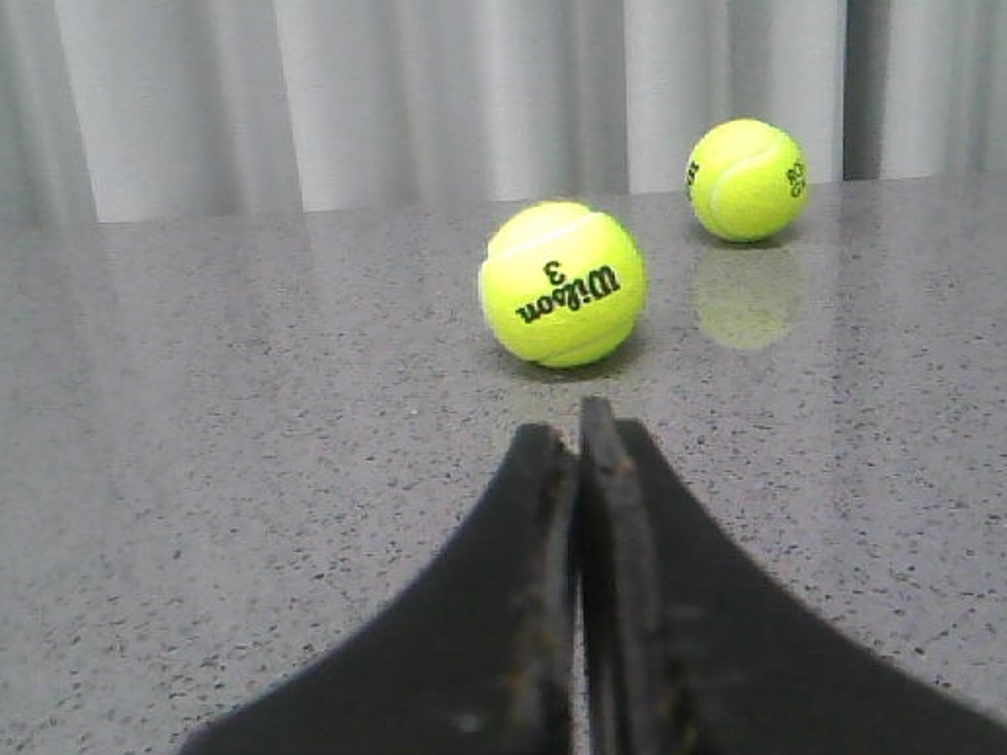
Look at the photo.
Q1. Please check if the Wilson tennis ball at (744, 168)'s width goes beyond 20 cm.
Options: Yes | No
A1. No

